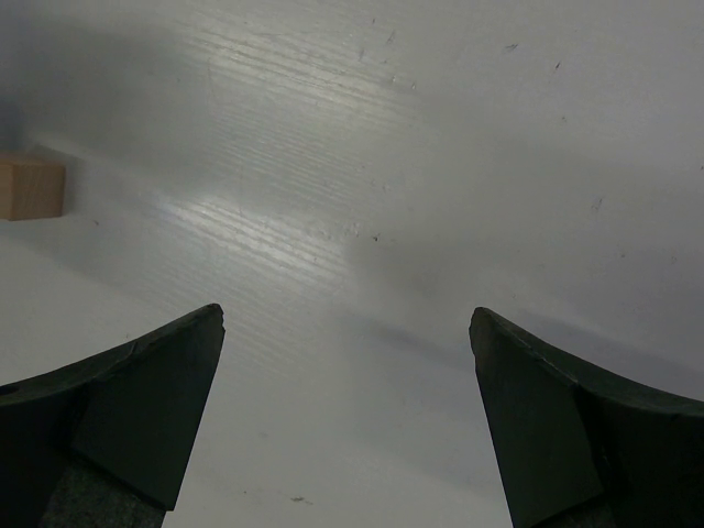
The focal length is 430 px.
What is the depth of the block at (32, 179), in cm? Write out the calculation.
Physical size ≈ 3.2 cm
Edges: (32, 158), (32, 218)
Size in the image = 218 − 158 = 60 px
Depth = focal length × physical size ÷ size in the image = 430 × 3.2 ÷ 60 = 22.9 cm
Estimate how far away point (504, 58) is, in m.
0.177
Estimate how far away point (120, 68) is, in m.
0.223
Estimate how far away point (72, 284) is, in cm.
25.7
